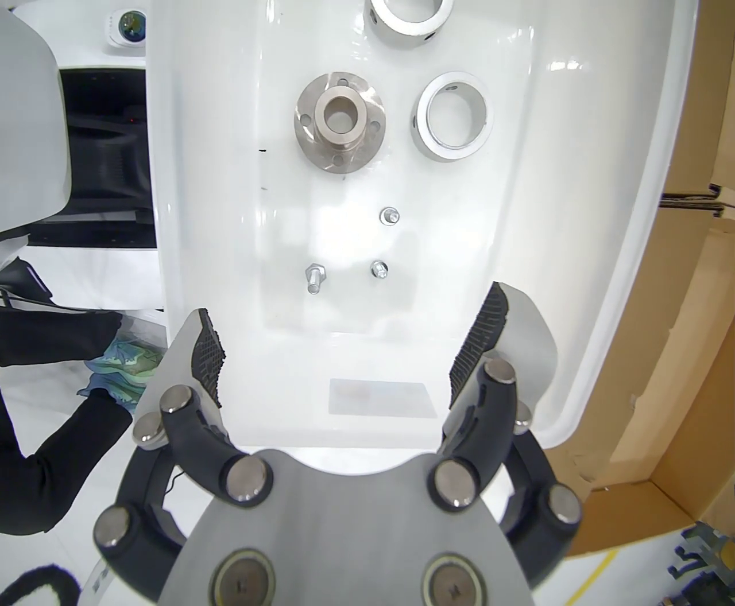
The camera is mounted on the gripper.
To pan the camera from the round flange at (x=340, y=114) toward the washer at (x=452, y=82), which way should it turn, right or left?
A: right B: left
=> A
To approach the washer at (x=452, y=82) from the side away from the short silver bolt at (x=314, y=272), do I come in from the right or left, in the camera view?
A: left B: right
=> B
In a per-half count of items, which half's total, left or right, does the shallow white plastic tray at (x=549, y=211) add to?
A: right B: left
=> A
